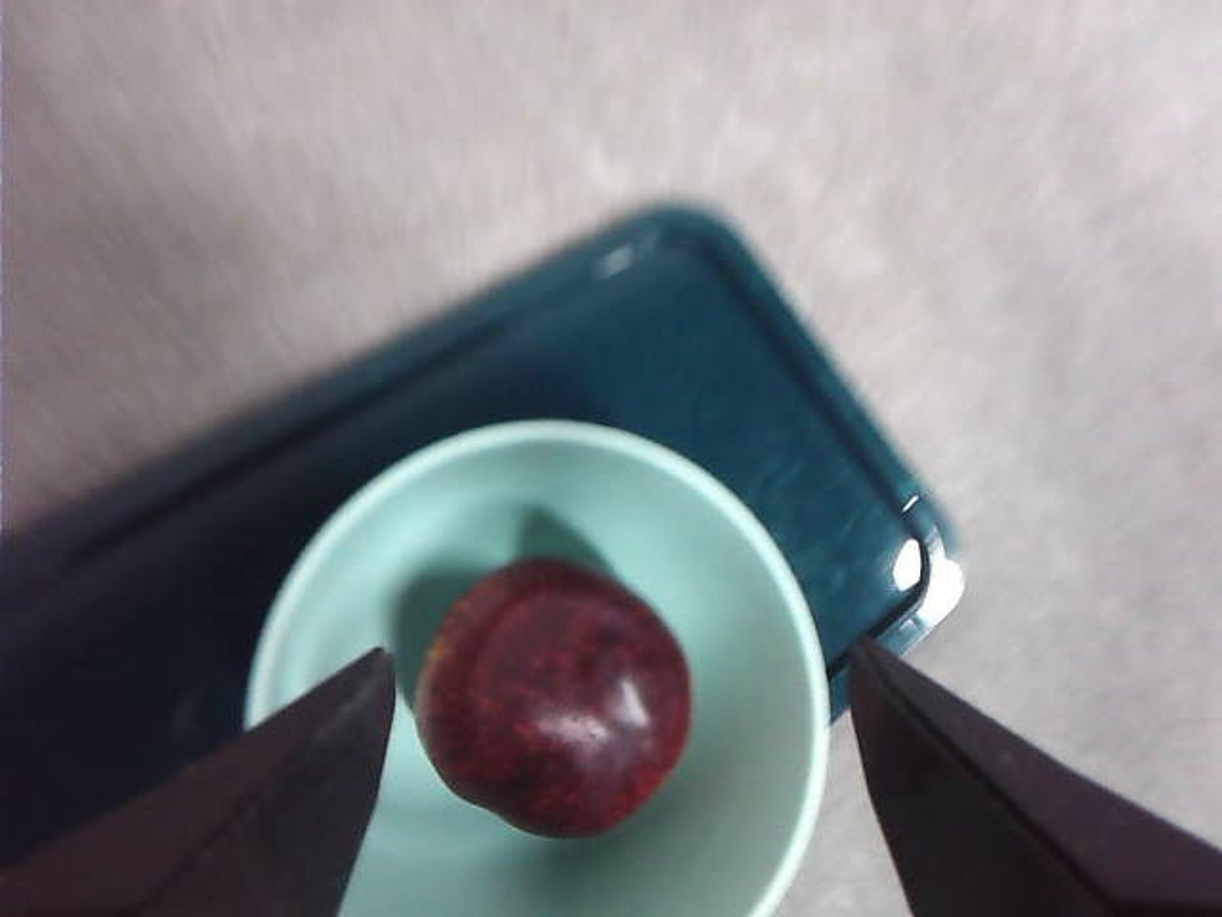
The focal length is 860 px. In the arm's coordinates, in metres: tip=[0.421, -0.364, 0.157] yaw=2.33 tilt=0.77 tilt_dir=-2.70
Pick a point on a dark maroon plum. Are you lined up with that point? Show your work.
Dark maroon plum: pixel (554, 688)
Where the gripper would land if lowered straight down: (547, 706)
Gap right in the picture ≈ 0.001 m
Gap up in the picture ≈ 0.004 m
Picture right, in the arm's axes = (cos(yaw), sin(yaw)) = (cos(2.33), sin(2.33)) = (-0.688, 0.725)
Picture up, in the arm's axes = (-sin(yaw), cos(yaw)) = (-0.725, -0.688)
Move = gap right × picture right + gap up × picture up = 0.001 × (-0.688, 0.725) + 0.004 × (-0.725, -0.688) = (-0.004, -0.002) m
New position = tip + move = (0.421, -0.364) + (-0.004, -0.002) = (0.417, -0.366) m
Distance to move = √((-0.004)² + (-0.002)²) = 0.004 m
Lined up (within 0.02 m)? 0.004 < 0.02, so yes
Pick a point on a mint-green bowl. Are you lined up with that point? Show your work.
Mint-green bowl: pixel (485, 497)
Where the gripper would land if lowered straight down: (547, 706)
Gap right in the picture ≈ -0.011 m
Gap up in the picture ≈ 0.057 m
Picture right, in the arm's axes = (cos(yaw), sin(yaw)) = (cos(2.33), sin(2.33)) = (-0.688, 0.725)
Picture up, in the arm's axes = (-sin(yaw), cos(yaw)) = (-0.725, -0.688)
Move = gap right × picture right + gap up × picture up = -0.011 × (-0.688, 0.725) + 0.057 × (-0.725, -0.688) = (-0.034, -0.047) m
New position = tip + move = (0.421, -0.364) + (-0.034, -0.047) = (0.387, -0.411) m
Distance to move = √((-0.034)² + (-0.047)²) = 0.058 m
Lined up (within 0.02 m)? 0.058 ≥ 0.02, so no
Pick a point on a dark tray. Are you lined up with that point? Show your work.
Dark tray: pixel (652, 333)
Where the gripper would land if lowered straight down: (547, 706)
Gap right in the picture ≈ 0.041 m
Gap up in the picture ≈ 0.122 m
Picture right, in the arm's axes = (cos(yaw), sin(yaw)) = (cos(2.33), sin(2.33)) = (-0.688, 0.725)
Picture up, in the arm's axes = (-sin(yaw), cos(yaw)) = (-0.725, -0.688)
Move = gap right × picture right + gap up × picture up = 0.041 × (-0.688, 0.725) + 0.122 × (-0.725, -0.688) = (-0.117, -0.054) m
New position = tip + move = (0.421, -0.364) + (-0.117, -0.054) = (0.304, -0.418) m
Distance to move = √((-0.117)² + (-0.054)²) = 0.129 m
Lined up (within 0.02 m)? 0.129 ≥ 0.02, so no
